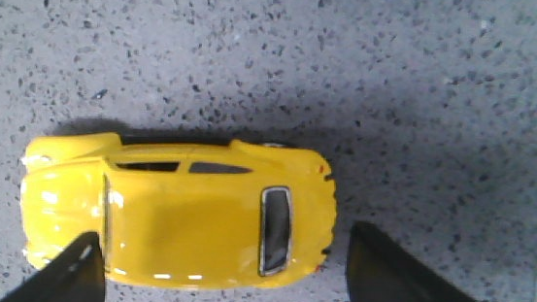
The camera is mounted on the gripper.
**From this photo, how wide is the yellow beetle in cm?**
4.4

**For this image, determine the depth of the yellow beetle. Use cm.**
13.7

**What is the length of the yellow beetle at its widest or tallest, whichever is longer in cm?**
10.0

